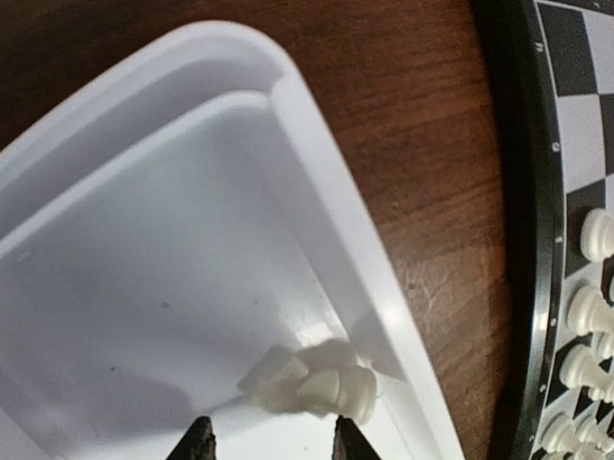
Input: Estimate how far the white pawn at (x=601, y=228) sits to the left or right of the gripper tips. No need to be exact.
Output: Roughly 12 centimeters right.
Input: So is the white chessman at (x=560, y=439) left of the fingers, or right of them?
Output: Hmm, right.
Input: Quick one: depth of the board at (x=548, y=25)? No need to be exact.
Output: Maybe 8 centimeters.
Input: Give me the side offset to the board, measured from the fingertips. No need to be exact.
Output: That's 9 centimeters right.
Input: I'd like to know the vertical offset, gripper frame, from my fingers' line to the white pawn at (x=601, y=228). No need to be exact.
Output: A correction of 5 centimeters up.
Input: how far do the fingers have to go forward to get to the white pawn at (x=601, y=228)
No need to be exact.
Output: It's 3 centimeters.
